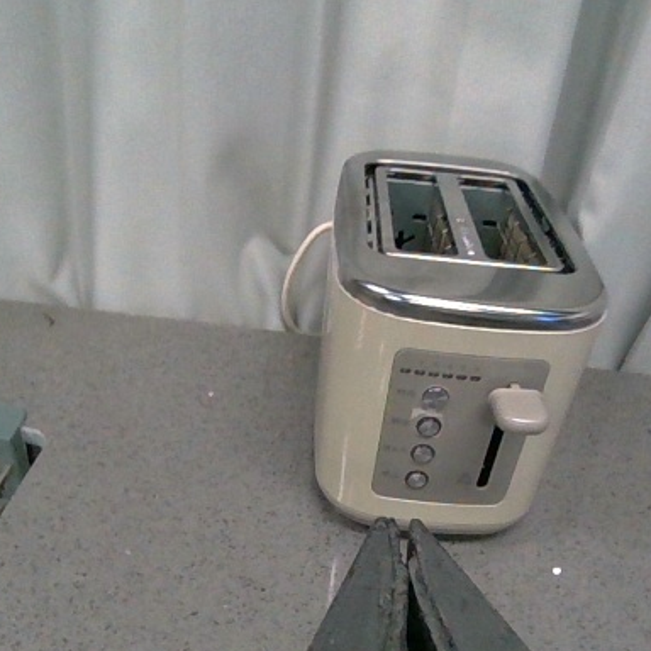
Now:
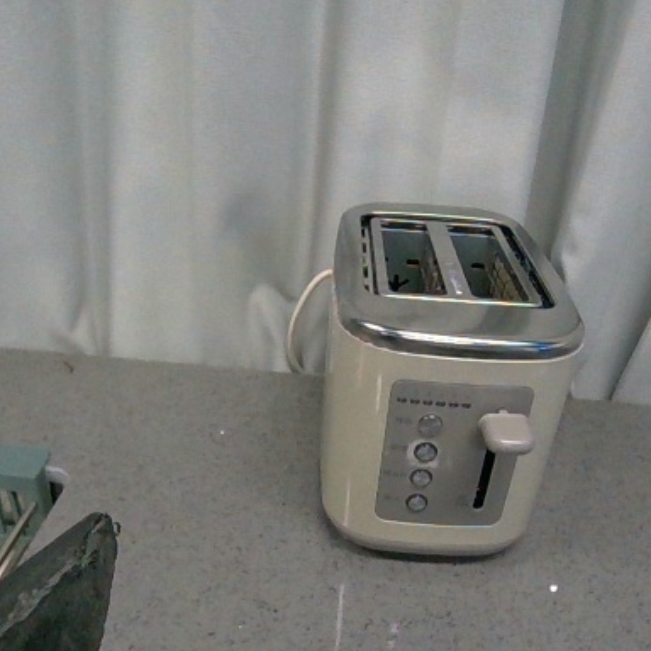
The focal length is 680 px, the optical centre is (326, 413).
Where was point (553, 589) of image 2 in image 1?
[556, 571]
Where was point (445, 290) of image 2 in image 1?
[455, 250]
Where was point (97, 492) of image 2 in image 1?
[76, 456]
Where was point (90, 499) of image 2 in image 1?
[68, 463]
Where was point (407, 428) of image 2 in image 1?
[410, 400]
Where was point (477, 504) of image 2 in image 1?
[481, 482]
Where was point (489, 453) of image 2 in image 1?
[497, 430]
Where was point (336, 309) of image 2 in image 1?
[336, 267]
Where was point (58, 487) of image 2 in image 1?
[35, 449]
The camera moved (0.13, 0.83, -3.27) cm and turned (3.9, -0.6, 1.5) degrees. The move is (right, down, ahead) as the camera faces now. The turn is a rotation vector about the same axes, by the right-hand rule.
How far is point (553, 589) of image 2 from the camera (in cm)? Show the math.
Same point in image 1: (556, 571)
Lens distortion: small
With the camera's turn undone = (556, 571) rotated by (-3.9, 0.6, -1.5) degrees = (573, 615)
Disparity in y = 615 − 589 = 26 px
Pixels from centre = 615 − 413 = 202 px
Depth = (focal length × move down − pixels from centre × move ahead) / disparity = (680 × 0.83 − 202 × (-3.27)) / 26 = (564.4 − (-660.54)) / 26 = 1224.94 / 26 = 47.1 cm
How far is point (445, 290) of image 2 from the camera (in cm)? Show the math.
Same point in image 1: (455, 250)
Lens distortion: small
With the camera's turn undone = (455, 250) rotated by (-3.9, 0.6, -1.5) degrees = (457, 295)
Disparity in x = 457 − 445 = 12 px
Pixels from centre = 457 − 326 = 131 px
Depth = (focal length × move right − pixels from centre × move ahead) / disparity = (680 × 0.13 − 131 × (-3.27)) / 12 = (88.4 − (-428.37)) / 12 = 516.77 / 12 = 43.1 cm
